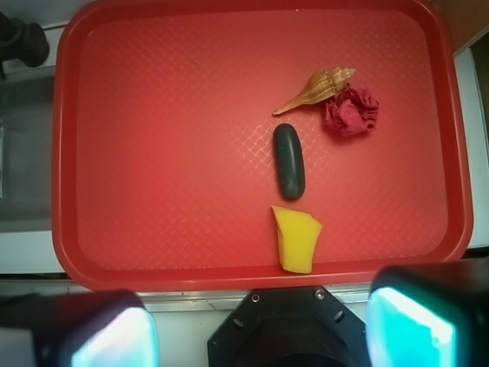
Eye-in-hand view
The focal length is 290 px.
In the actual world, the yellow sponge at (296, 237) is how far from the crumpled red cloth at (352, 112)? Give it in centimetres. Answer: 12 centimeters
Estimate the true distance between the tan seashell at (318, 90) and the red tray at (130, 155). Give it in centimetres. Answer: 19 centimeters
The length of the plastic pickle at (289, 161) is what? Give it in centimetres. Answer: 7 centimeters
